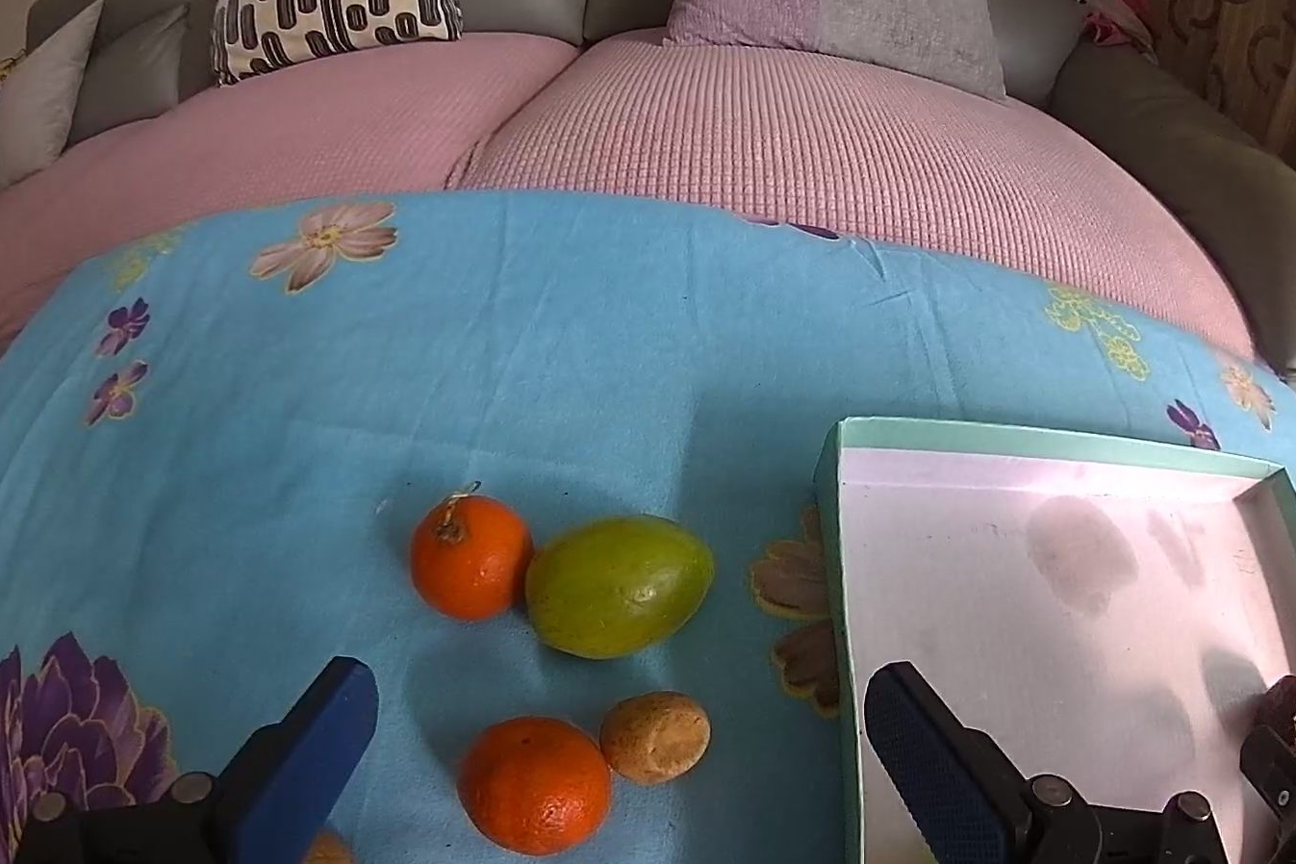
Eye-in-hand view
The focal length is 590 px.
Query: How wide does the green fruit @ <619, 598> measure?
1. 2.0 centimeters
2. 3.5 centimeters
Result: 2.
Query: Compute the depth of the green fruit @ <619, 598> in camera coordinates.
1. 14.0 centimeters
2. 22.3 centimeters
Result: 1.
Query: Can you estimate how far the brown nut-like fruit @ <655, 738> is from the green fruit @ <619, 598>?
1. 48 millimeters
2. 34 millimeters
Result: 2.
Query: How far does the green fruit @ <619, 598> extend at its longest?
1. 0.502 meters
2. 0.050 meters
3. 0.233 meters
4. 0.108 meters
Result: 2.
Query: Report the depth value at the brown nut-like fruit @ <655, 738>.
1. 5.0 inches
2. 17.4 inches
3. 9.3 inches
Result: 1.
